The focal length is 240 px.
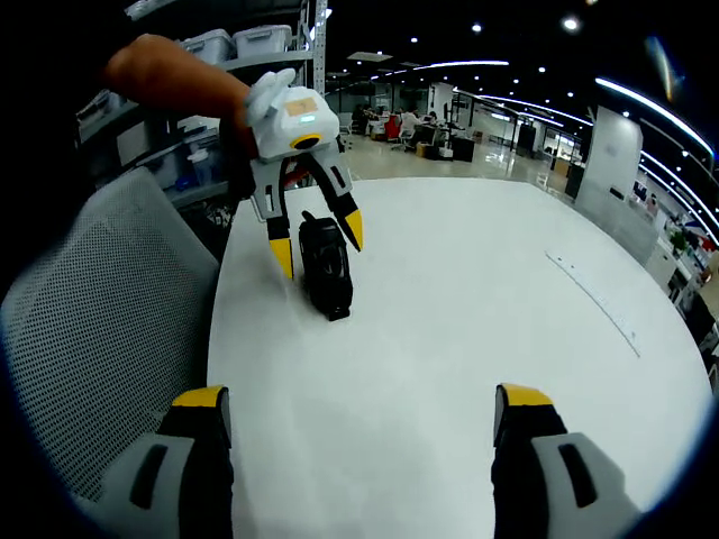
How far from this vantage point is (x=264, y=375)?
19.8 cm

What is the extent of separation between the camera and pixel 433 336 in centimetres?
23.9

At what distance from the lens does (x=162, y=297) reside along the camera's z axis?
0.661ft

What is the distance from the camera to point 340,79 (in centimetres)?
447.9

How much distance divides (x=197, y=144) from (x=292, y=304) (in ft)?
3.703

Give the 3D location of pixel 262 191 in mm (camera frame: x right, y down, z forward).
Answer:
(-101, -86, 212)

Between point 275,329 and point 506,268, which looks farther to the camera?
point 506,268

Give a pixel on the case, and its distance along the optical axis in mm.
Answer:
(324,267), 231 mm

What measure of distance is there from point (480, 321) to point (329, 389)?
18.4 centimetres

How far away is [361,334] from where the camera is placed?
24.1 centimetres

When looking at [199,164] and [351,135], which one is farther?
[351,135]

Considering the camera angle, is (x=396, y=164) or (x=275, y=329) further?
(x=396, y=164)

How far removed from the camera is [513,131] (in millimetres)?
4222

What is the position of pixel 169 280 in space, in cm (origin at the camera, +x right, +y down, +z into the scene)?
(-24.2, 0.3, 22.3)

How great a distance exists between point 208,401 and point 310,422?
0.367 ft

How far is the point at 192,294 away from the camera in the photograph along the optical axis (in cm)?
26.3

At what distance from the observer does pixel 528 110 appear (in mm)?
3724

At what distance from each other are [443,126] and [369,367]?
524.4 centimetres
